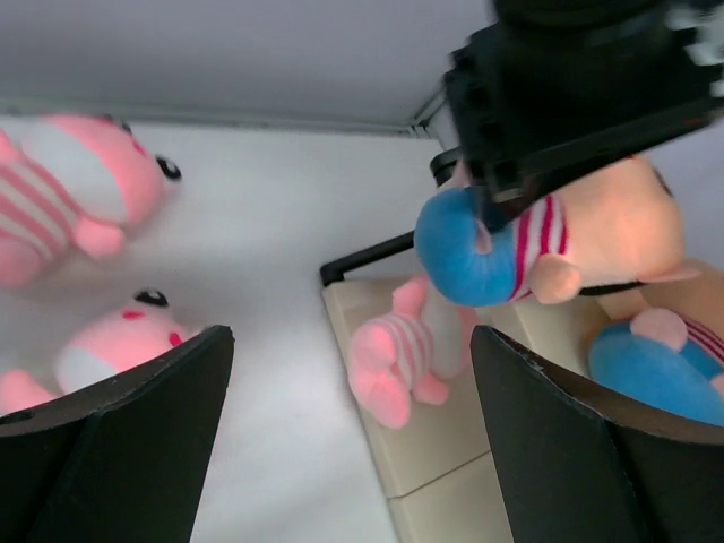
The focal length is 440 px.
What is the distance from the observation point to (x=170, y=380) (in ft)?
0.33

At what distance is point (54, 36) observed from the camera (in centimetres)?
44.0

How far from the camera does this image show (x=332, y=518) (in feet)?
1.35

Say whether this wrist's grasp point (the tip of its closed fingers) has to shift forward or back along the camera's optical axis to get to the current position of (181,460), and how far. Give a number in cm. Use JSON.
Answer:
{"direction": "back", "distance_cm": 4.3}

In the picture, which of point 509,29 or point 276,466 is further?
point 276,466

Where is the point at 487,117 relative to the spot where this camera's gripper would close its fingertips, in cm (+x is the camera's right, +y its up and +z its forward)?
(5.5, 8.5, 3.2)

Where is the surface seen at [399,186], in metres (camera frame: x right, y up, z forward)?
(0.058, 0.136, 0.677)

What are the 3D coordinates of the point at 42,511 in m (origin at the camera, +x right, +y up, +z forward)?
(-0.045, -0.033, 0.061)

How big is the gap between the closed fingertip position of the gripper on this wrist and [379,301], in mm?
370

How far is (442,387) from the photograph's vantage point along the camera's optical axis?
0.47m

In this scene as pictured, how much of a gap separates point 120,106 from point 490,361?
1.762ft

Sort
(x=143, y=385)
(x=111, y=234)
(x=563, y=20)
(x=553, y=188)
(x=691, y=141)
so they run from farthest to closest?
(x=691, y=141) → (x=111, y=234) → (x=553, y=188) → (x=563, y=20) → (x=143, y=385)

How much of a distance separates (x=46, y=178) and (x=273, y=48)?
1.074ft

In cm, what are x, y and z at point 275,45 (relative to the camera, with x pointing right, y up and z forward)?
(-10.9, 28.9, 55.5)

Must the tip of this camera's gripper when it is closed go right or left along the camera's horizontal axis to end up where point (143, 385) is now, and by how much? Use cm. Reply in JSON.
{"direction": "left", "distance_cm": 4.2}

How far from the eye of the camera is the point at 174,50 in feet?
1.66

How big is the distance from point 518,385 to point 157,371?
0.279 ft

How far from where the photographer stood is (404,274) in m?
0.59

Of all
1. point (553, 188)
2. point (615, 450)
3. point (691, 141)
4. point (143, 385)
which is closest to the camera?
point (615, 450)

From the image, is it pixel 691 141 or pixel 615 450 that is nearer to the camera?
pixel 615 450

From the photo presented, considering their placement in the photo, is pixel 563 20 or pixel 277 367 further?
pixel 277 367

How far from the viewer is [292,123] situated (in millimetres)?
644

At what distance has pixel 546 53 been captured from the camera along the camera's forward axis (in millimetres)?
145

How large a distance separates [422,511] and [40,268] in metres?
0.40

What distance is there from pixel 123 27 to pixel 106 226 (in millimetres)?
238

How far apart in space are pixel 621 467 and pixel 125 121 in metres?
0.55

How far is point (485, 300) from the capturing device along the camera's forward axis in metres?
0.26
